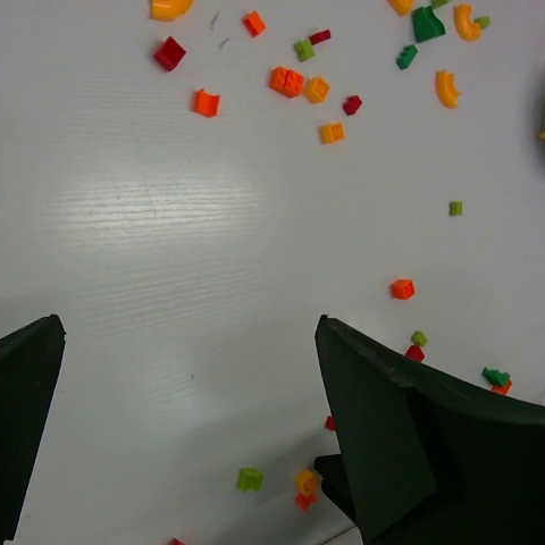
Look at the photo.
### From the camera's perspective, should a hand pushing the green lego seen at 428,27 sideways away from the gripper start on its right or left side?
Left

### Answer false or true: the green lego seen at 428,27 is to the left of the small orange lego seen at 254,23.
False

